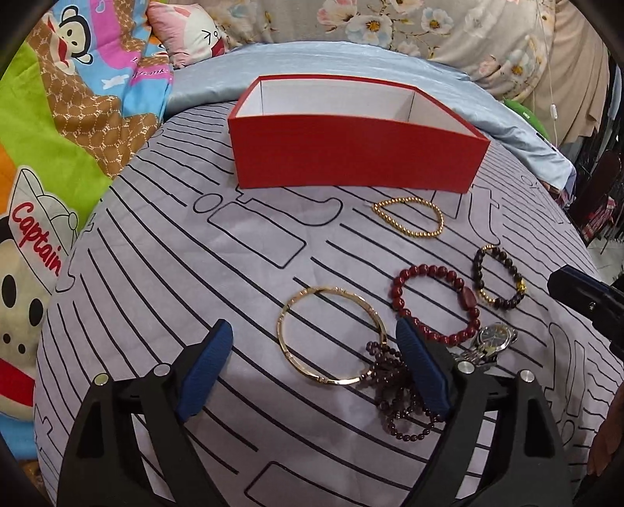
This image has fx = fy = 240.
which is nearer, the silver watch near x=493, y=337 or the red box near x=351, y=155
Answer in a sentence.
Of the silver watch near x=493, y=337 and the red box near x=351, y=155, the camera is closer to the silver watch.

what depth is the striped bedsheet near x=155, y=273 at
Answer in a sentence.
The striped bedsheet near x=155, y=273 appears at a camera distance of 14.1 centimetres.

The spot at x=203, y=98 or the spot at x=365, y=127: which one is nearer the camera? Answer in a sentence.
Of the spot at x=203, y=98 and the spot at x=365, y=127, the shallower in depth is the spot at x=365, y=127.

Less than 40 centimetres from the camera: is that where the spot at x=295, y=219 is? Write 1 for yes and 0 for no.
1

Determine whether the spot at x=229, y=437 or the spot at x=434, y=196 is closer to the camera. Answer in a sentence.
For the spot at x=229, y=437 versus the spot at x=434, y=196, closer to the camera is the spot at x=229, y=437.

How far are the striped bedsheet near x=155, y=273 and the red box near x=351, y=155 from each other? Answer in a sentence.
The red box near x=351, y=155 lies at a distance from the striped bedsheet near x=155, y=273 of about 16.9 centimetres.

Depth to the spot at x=250, y=95, please. Answer in a sentence.
The range from the camera to the spot at x=250, y=95 is 21.1 centimetres.

